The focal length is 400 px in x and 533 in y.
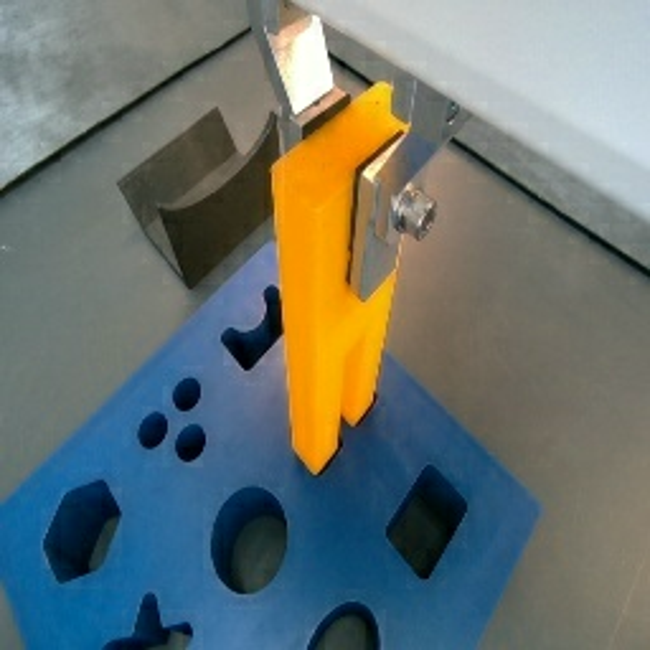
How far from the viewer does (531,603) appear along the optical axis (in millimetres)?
243

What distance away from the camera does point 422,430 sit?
241 mm

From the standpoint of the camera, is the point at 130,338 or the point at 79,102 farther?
the point at 79,102

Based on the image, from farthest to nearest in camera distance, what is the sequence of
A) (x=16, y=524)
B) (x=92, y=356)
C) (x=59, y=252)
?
(x=59, y=252) → (x=92, y=356) → (x=16, y=524)

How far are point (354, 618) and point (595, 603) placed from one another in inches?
5.85

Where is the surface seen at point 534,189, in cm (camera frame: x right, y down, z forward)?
(21.2, -10.2, 38.5)

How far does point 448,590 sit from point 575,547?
11.2 centimetres

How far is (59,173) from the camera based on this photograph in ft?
1.434

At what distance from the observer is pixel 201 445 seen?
26.2cm

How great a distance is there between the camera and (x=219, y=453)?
0.241m

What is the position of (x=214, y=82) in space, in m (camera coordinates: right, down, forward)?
(-0.129, -0.231, 0.497)

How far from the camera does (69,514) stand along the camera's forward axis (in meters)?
0.239

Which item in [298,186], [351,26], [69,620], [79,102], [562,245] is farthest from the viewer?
[79,102]

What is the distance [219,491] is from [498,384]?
0.704 ft

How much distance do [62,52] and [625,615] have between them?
0.624 metres

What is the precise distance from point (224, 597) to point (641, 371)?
32.5 cm

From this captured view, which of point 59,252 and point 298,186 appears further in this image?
point 59,252

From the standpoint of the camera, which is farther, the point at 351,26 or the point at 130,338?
the point at 130,338

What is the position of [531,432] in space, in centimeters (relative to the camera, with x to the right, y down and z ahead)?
(15.7, 5.8, 28.9)

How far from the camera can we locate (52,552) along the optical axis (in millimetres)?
226

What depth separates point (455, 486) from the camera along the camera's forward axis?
0.741 ft

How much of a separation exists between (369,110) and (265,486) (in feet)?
0.544

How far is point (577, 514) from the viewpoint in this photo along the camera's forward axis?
26.3 centimetres
